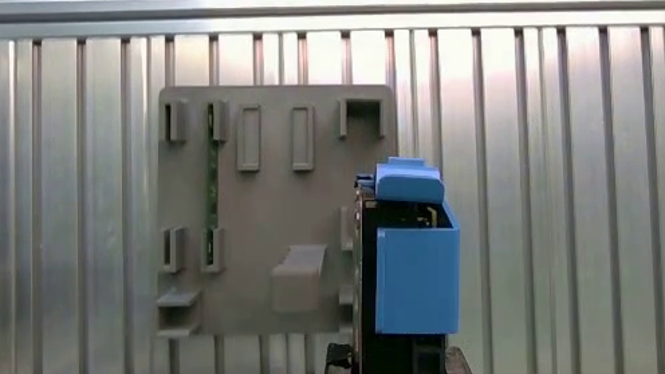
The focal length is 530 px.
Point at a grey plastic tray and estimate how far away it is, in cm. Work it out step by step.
Position in the image: (254, 244)
Edge pixels: (276, 87), (276, 331)
Size in pixels = 331 - 87 = 244 px
Physical size ≈ 21.2 cm
Distance from the camera = focal length * physical size / size in pixels = 530 * 21.2 / 244 = 46.0 cm
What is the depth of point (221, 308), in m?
0.455
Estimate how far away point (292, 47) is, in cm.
47.6
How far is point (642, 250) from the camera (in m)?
0.480
